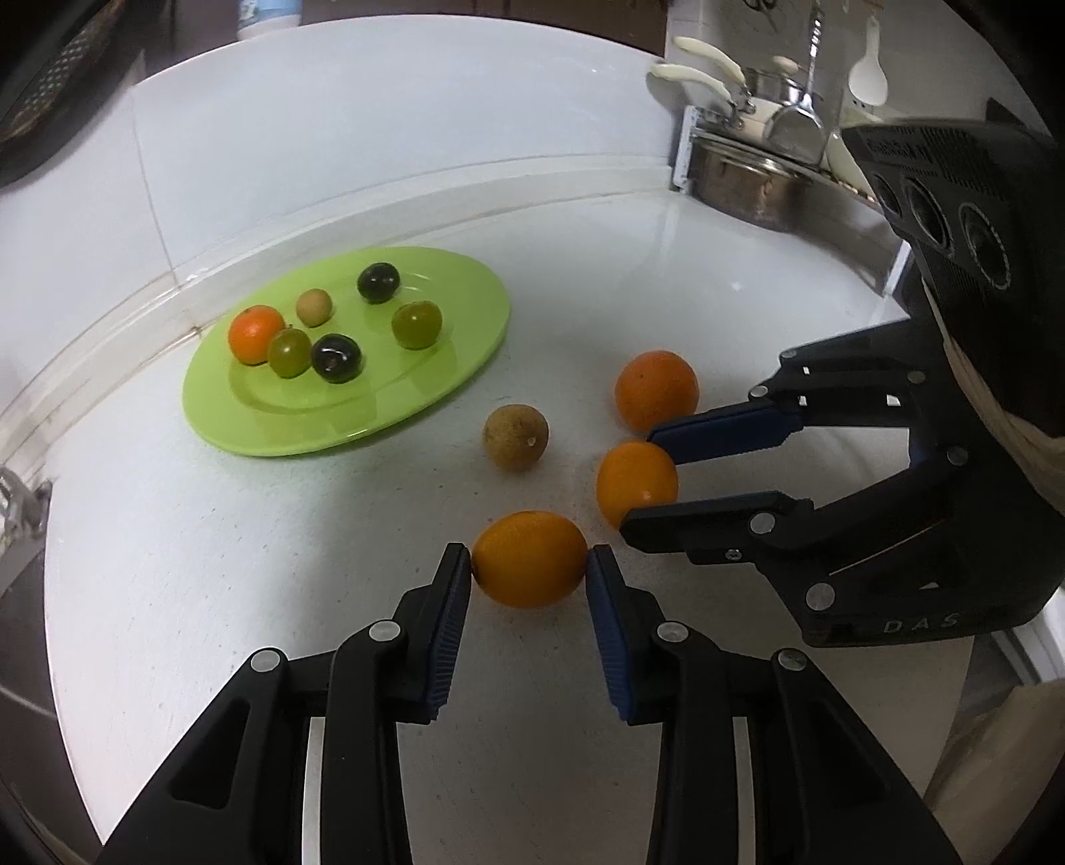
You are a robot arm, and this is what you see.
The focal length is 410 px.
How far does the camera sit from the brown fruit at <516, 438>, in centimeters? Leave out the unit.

16.4

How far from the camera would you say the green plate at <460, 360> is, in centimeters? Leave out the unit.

20.4

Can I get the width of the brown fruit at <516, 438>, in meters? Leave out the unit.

0.028

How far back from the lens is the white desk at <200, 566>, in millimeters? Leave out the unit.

138

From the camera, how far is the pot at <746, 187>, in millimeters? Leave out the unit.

459

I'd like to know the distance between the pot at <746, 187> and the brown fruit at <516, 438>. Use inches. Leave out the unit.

23.5

